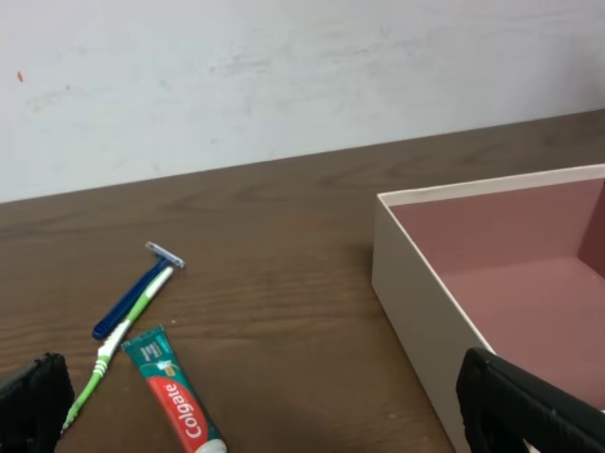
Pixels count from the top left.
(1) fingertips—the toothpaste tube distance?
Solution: ~9.4 inches.
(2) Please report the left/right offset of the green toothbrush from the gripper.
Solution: 4.5 inches left.
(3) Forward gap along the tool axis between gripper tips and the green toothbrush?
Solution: ~6.8 inches.
